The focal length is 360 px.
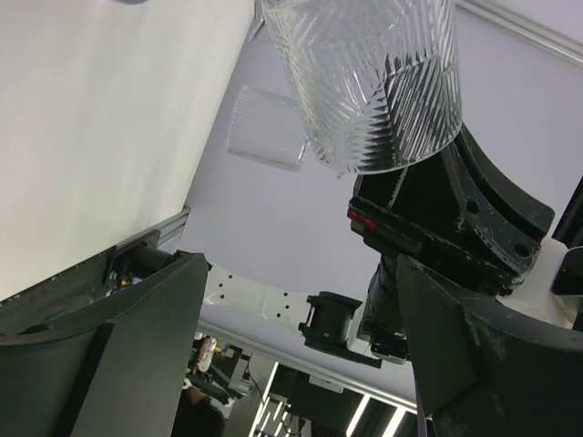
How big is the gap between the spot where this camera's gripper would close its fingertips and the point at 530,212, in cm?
13.4

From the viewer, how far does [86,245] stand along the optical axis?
1.545ft

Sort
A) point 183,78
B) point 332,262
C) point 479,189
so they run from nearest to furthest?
1. point 479,189
2. point 183,78
3. point 332,262

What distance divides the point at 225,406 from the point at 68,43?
1502 millimetres

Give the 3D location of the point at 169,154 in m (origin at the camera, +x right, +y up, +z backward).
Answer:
(-0.228, 0.117, -0.641)

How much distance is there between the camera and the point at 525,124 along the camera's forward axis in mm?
887

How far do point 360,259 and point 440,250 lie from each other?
773 millimetres

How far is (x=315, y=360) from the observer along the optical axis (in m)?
0.97

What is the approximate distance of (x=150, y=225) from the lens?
27.36 inches

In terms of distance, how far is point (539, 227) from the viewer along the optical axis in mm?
187

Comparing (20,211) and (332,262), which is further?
(332,262)

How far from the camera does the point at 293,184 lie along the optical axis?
0.92 m

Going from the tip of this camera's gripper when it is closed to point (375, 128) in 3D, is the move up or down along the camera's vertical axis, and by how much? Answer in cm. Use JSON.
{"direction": "up", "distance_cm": 5.3}

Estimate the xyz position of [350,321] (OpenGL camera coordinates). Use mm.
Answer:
(85, -161, -558)

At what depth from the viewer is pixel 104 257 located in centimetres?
53.6

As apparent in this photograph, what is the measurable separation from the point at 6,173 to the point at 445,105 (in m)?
0.33

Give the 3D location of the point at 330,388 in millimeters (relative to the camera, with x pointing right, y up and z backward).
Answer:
(105, -523, -1093)

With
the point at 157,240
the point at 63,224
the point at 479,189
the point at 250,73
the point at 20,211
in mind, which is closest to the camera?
the point at 479,189

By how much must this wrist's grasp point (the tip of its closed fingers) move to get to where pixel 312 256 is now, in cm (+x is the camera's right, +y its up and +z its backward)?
(4.4, -8.1, -80.7)

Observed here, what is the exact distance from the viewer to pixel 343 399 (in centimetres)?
112.3

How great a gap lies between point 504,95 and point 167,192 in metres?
0.83

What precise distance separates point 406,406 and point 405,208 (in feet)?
3.09

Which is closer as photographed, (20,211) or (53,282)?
(20,211)

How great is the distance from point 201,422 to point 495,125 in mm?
1518

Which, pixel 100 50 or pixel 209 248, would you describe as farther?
pixel 209 248

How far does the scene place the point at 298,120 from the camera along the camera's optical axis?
0.32 m

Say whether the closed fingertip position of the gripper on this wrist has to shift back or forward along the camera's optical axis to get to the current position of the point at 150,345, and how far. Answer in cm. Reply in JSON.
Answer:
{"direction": "back", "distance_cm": 5.2}
